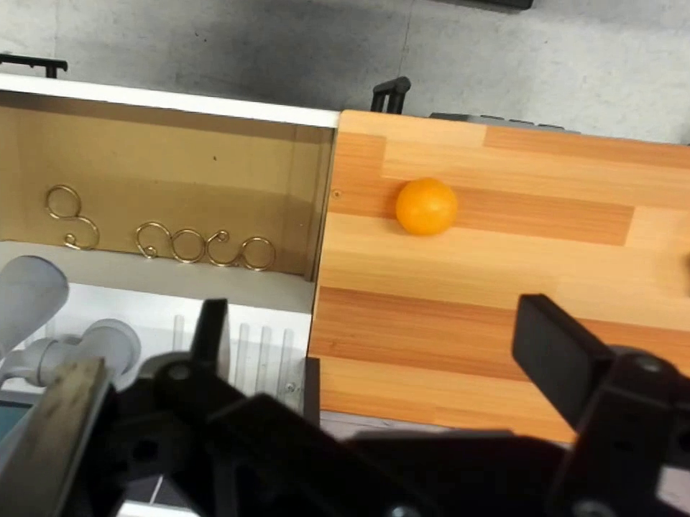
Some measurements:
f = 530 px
Before I pick it up, is the orange wider than 100 mm? Reply YES or NO.
NO.
How far does the orange lie from the point of view of this shot? A rough figure will do. Reply in plain English.
411 mm.
Distance of the sink basin from the lens? A rough figure will do. Reply in plain English.
The camera is 505 mm from the sink basin.
How far are the sink basin at (152, 157) and the orange at (425, 207) from each other? A rough figure will do. Reply in plain English.
About 263 mm apart.
